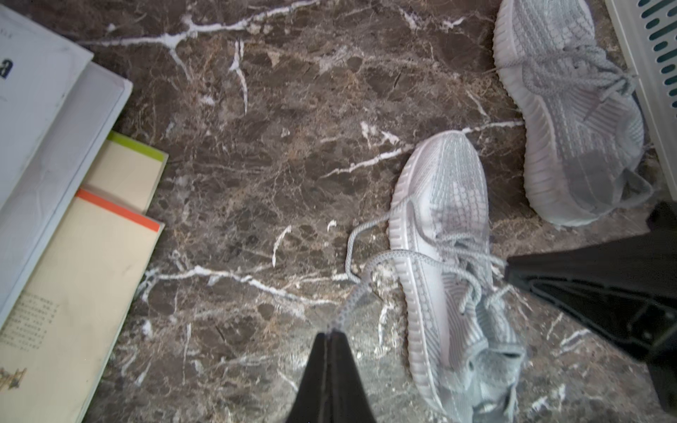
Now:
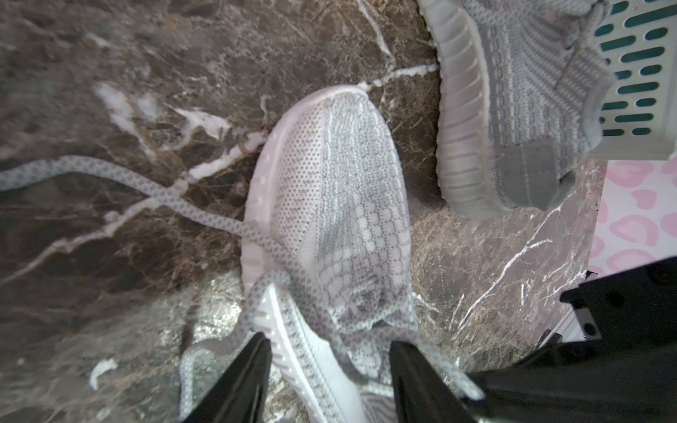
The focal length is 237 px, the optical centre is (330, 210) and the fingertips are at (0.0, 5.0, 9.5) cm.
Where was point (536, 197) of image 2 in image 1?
[598, 192]
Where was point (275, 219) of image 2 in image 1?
[412, 182]
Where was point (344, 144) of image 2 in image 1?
[450, 156]
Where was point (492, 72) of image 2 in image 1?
[554, 119]
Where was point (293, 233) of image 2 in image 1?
[418, 189]
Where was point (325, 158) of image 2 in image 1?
[440, 158]
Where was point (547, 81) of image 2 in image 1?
[590, 120]
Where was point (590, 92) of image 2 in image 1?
[618, 122]
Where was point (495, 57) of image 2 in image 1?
[554, 111]
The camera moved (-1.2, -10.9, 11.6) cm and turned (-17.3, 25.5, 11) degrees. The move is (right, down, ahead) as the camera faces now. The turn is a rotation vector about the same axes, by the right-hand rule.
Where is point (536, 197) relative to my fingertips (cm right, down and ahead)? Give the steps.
Same point in image 1: (598, 192)
Lens distortion: small
Without the rotation = (598, 192) rotated by (17.3, -25.5, -11) degrees = (431, 100)
Shift in x = 431 - 536 = -105 px
Pixels from centre = 431 - 330 = 101 px
Depth = (focal length * move right - pixels from centre * move ahead) / shift = (237 * (-1.2) - 101 * 11.6) / (-105) = (-284.4 - 1171.6) / (-105) = -1456 / (-105) = 13.9 cm
Right of the camera = (x - centre x) * depth / focal length = (536 - 330) * 13.9 / 237 = 12.1 cm
Down from the camera = (y - centre y) * depth / focal length = (197 - 210) * 13.9 / 237 = -0.8 cm
From the fingertips = (right, down, depth) - fingertips = (12.1, -0.8, 13.9) - (0.0, 5.0, 9.5) = (12.1, -5.8, 4.4) cm
Would closing now pinch that exact spot? no
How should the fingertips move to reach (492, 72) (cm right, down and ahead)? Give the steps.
Same point in image 1: (554, 119)
Lens distortion: small
Without the rotation = (554, 119) rotated by (17.3, -25.5, -11) degrees = (404, 30)
Shift in x = 404 - 492 = -88 px
Pixels from centre = 404 - 330 = 74 px
Depth = (focal length * move right - pixels from centre * move ahead) / shift = (237 * (-1.2) - 74 * 11.6) / (-88) = (-284.4 - 858.4) / (-88) = -1142.8 / (-88) = 13.0 cm
Right of the camera ≈ 8.9 cm
Down from the camera ≈ -7.1 cm
From the fingertips = (right, down, depth) - fingertips = (8.9, -7.1, 13.0) - (0.0, 5.0, 9.5) = (8.9, -12.1, 3.5) cm
Would closing now pinch that exact spot? no
